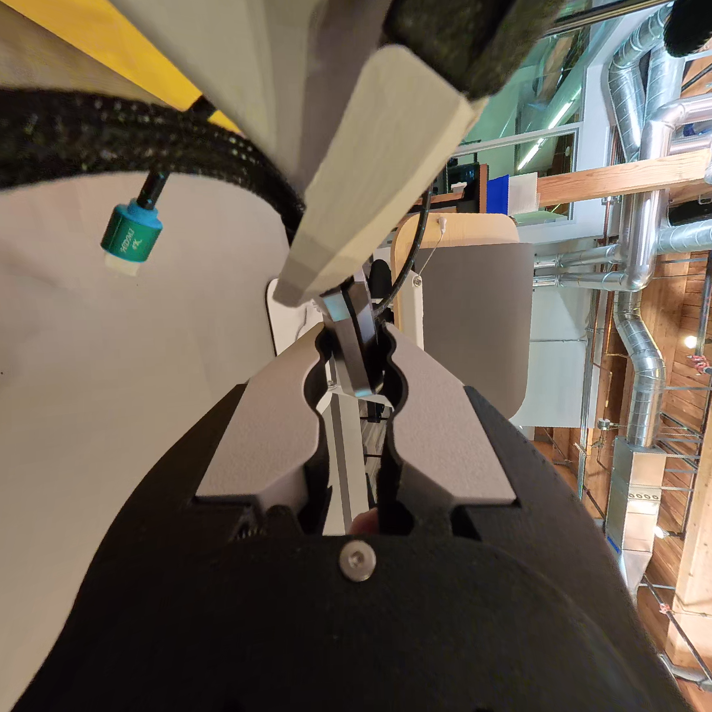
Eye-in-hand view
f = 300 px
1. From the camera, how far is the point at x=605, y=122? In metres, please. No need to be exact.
roughly 3.07 metres
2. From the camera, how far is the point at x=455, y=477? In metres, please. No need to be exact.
roughly 0.07 metres
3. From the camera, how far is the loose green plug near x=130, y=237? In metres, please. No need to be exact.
roughly 0.12 metres
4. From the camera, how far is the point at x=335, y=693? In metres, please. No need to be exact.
roughly 0.04 metres
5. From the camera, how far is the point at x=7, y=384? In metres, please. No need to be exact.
roughly 0.14 metres
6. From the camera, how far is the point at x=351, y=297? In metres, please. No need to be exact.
roughly 0.11 metres
